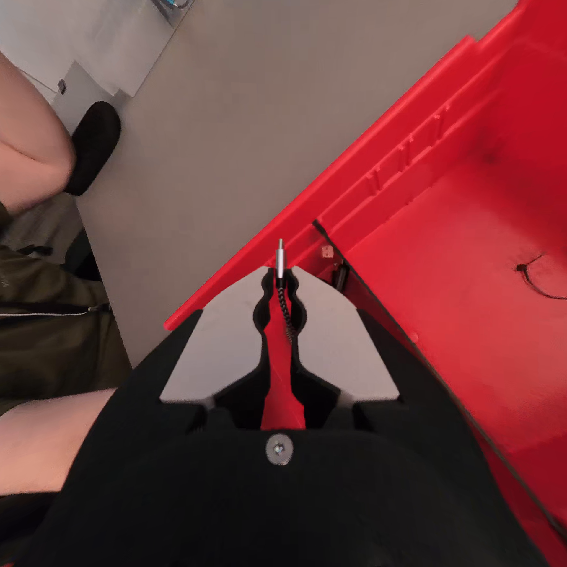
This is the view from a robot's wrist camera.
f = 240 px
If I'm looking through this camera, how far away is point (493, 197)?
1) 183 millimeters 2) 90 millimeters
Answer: 1
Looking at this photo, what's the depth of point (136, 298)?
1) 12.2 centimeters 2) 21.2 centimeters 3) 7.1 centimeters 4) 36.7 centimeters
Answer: 4
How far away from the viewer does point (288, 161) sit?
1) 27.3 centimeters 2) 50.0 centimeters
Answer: 1
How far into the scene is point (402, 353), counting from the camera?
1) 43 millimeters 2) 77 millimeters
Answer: 2
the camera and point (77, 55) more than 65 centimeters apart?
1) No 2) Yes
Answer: 1
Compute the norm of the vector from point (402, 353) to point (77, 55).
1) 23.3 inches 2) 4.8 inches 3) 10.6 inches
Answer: 1
